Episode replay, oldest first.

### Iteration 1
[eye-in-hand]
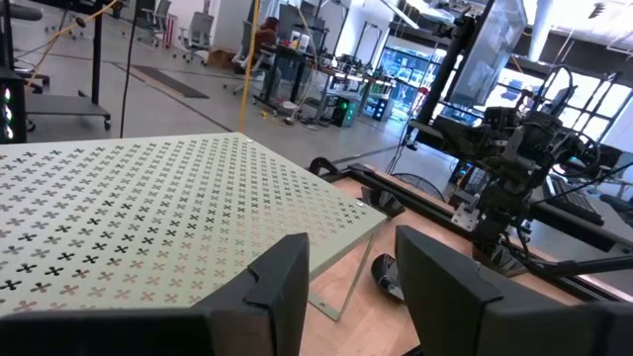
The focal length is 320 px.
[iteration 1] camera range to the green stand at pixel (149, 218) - 0.21 m.
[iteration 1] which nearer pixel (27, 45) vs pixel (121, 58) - Pixel (27, 45).

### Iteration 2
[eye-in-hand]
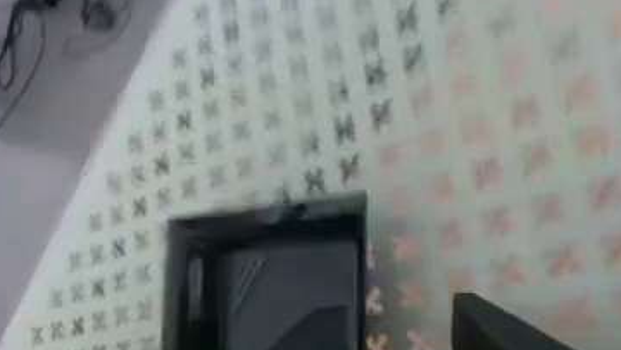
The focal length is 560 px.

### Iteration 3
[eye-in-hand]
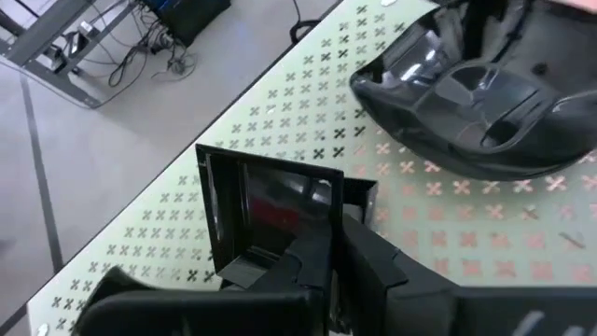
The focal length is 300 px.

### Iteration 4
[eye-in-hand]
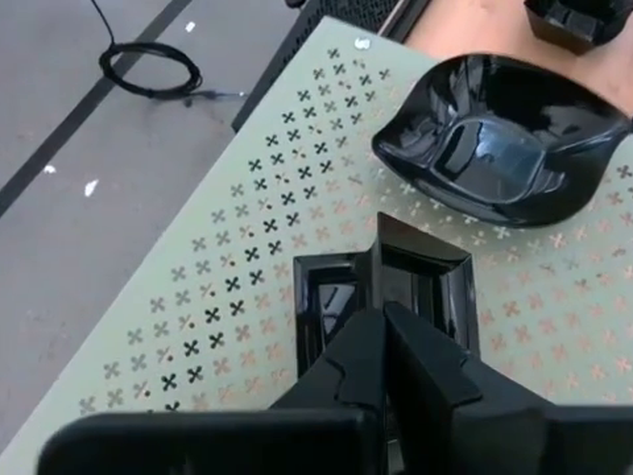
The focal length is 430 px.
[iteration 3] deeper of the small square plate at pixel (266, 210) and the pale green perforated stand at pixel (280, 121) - The pale green perforated stand.
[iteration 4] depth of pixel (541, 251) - 0.18 m.
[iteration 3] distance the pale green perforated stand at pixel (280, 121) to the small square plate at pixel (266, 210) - 0.08 m.
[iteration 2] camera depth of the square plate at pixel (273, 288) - 0.14 m.
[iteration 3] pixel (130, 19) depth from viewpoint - 2.39 m.
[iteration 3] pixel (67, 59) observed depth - 2.12 m.
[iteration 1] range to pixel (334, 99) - 5.14 m.
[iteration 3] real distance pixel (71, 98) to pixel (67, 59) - 0.41 m.
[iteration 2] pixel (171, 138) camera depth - 0.18 m.
